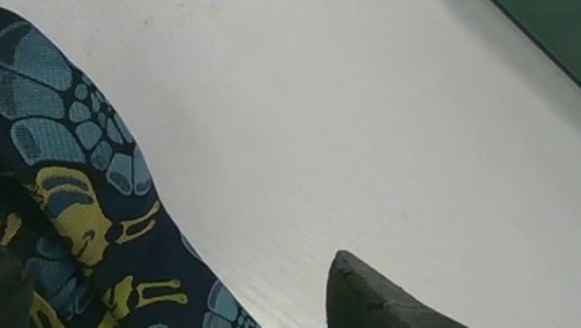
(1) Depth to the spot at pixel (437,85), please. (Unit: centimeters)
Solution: 28.9
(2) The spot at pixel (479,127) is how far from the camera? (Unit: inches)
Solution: 12.1
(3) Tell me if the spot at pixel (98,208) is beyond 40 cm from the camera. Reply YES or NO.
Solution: NO
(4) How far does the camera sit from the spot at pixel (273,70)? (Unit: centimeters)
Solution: 24.0
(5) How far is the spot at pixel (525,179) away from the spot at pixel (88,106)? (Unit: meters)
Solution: 0.212
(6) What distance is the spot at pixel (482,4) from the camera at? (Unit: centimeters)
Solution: 30.3
